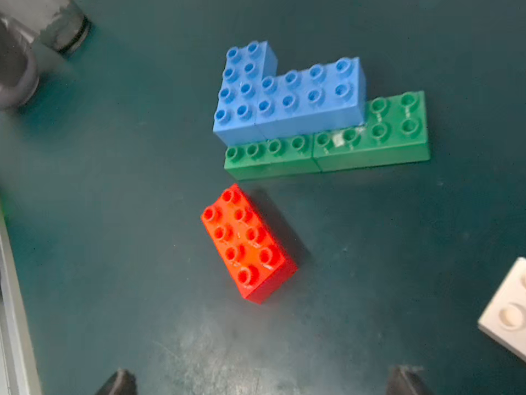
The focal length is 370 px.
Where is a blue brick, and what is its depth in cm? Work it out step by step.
Location: (315, 99)
Edge pixels: (256, 107), (365, 89)
Size in pixels = √((365 − 256)² + (107 − 89)²) = 110 px
Real size ≈ 6.7 cm
Depth = focal length × real size / size in pixels = 370 × 6.7 / 110 = 22.5 cm
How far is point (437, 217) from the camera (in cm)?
20.1
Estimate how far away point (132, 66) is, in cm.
40.1
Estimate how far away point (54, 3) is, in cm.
46.0
